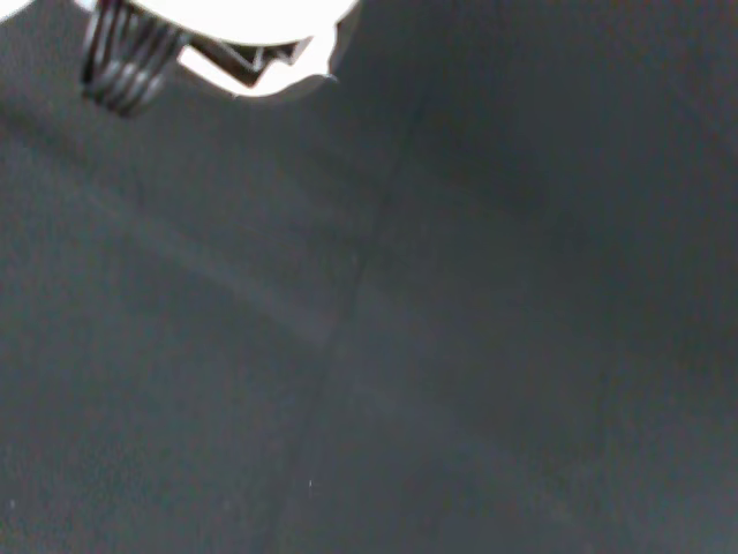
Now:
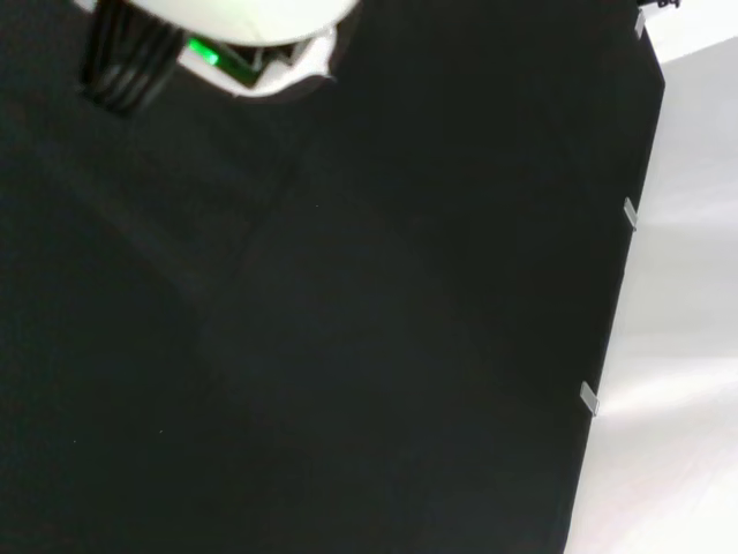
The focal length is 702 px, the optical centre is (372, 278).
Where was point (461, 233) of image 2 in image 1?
[589, 226]
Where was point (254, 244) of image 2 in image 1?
[364, 280]
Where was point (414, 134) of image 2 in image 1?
[511, 136]
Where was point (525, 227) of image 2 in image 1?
[664, 206]
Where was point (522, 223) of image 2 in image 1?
[660, 201]
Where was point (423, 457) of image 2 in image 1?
[604, 473]
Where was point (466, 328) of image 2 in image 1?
[620, 325]
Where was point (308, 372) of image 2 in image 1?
[450, 400]
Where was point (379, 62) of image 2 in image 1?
[457, 75]
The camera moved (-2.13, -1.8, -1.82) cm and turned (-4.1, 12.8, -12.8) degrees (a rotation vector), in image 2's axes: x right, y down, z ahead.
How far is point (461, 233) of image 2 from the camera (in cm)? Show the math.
Same point in image 1: (589, 226)
Lens distortion: small
With the camera's turn undone = (589, 226) rotated by (4.1, -12.8, 12.8) degrees = (439, 209)
Shift in y = 209 - 233 = -24 px
Pixels from centre = 209 - 278 = -69 px
Depth = (focal length · move down - pixels from centre · move ahead) / shift = (702 · (-1.8) - (-69) · (-1.82)) / (-24) = (-1263.6 - 125.58) / (-24) = -1389.18 / (-24) = 57.9 cm
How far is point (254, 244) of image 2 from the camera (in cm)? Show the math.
Same point in image 1: (364, 280)
Lens distortion: small
With the camera's turn undone = (364, 280) rotated by (4.1, -12.8, 12.8) degrees = (211, 209)
Shift in x = 211 - 254 = -43 px
Pixels from centre = 211 - 372 = -161 px
Depth = (focal length · move right - pixels from centre · move ahead) / shift = (702 · (-2.13) - (-161) · (-1.82)) / (-43) = (-1495.26 - 293.02) / (-43) = -1788.28 / (-43) = 41.6 cm
